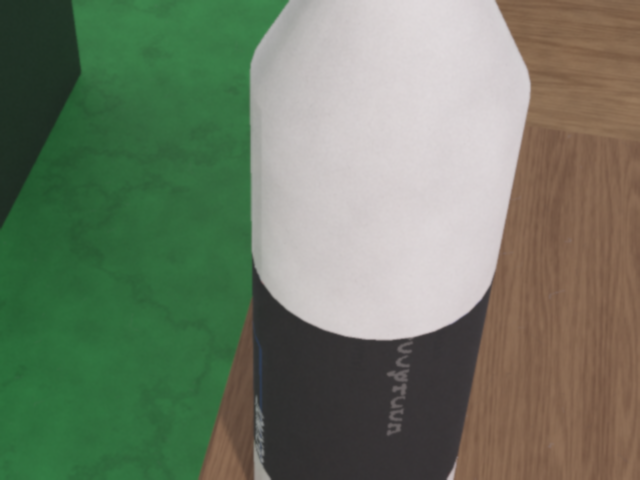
Kindly provide the distance between the spot at pixel <30, 154> and the spot at pixel <625, 153>. Measure in mm. Just the number.
1395
Give the 3D distance separating the spot at pixel <580, 222> and the spot at pixel <343, 385>. Measure in mm. Just the number.
285
Tell me if the spot at pixel <30, 154> is nearer to the camera than 4000 millimeters. Return a boolean.
true
dist the spot at pixel <169, 88> to the spot at pixel <258, 384> (mm)? Just the number.
1699
I need to know if the spot at pixel <580, 222> is closer than 970 millimeters to the camera. Return a boolean.
true
